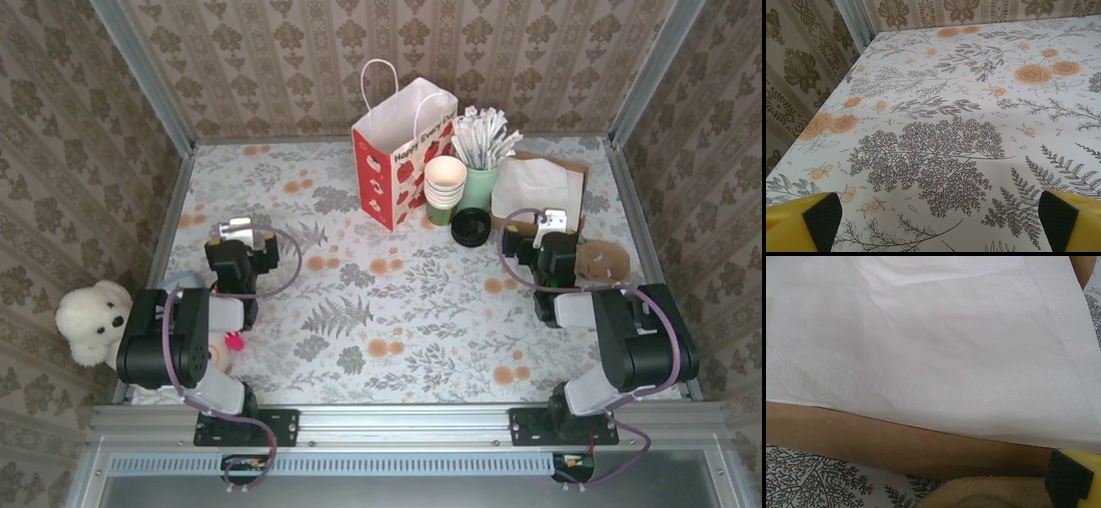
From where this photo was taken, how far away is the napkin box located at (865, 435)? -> 0.150 m
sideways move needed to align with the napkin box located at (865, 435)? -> left: 0.009 m
